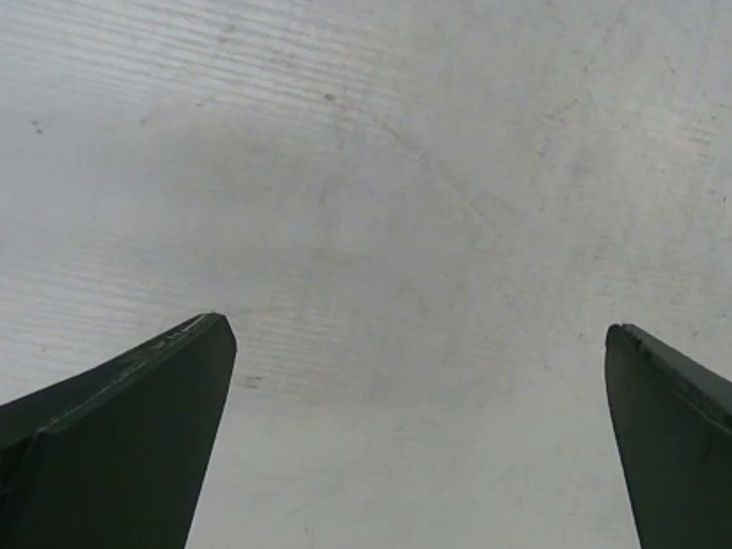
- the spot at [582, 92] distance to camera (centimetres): 32
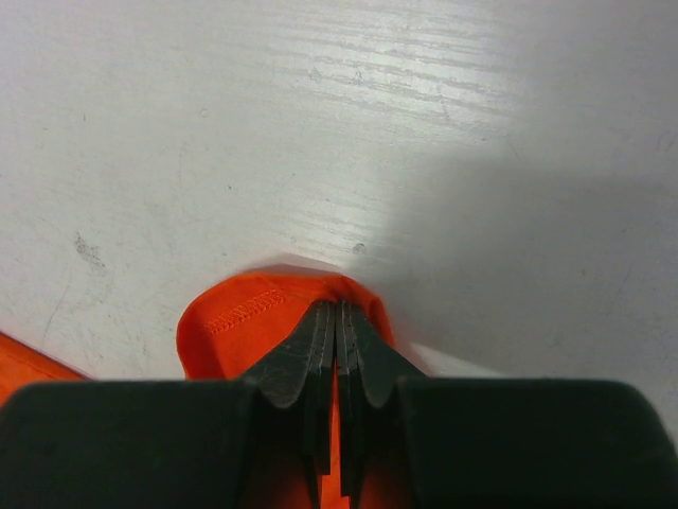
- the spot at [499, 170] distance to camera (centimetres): 11
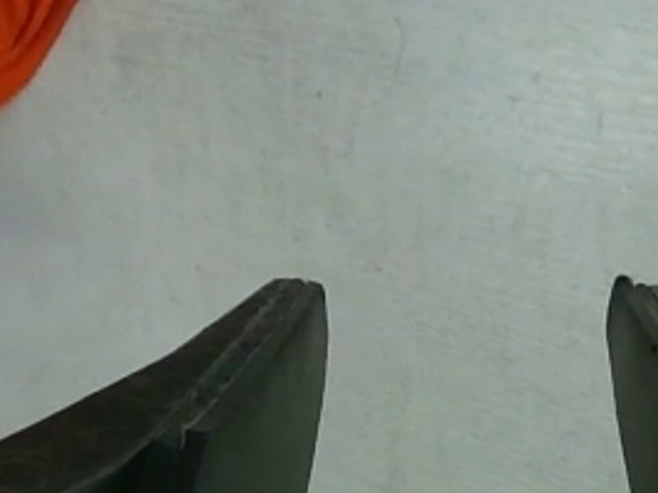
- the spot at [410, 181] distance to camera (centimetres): 32
